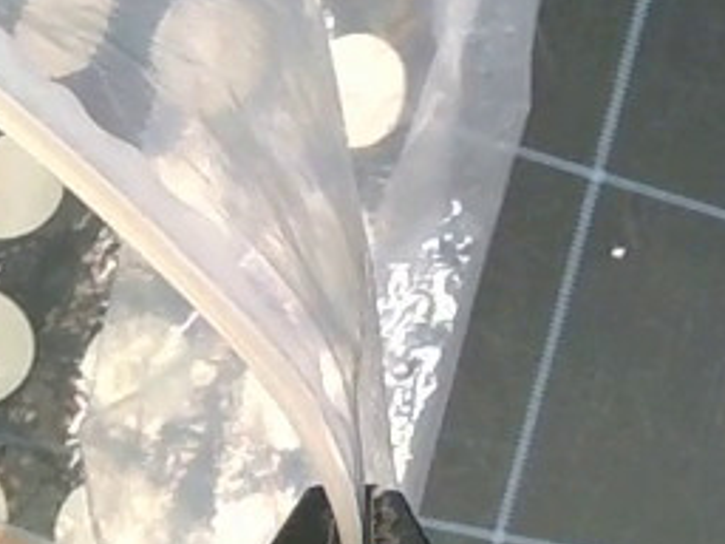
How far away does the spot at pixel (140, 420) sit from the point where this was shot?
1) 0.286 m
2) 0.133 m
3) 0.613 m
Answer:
1
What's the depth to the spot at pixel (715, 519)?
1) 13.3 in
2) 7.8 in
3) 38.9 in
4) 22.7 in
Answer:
1
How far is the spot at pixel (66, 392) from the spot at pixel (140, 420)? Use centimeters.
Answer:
2.0 cm.
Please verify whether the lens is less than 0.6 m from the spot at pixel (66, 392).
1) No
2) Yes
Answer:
2
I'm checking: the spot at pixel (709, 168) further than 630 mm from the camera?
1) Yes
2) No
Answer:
2
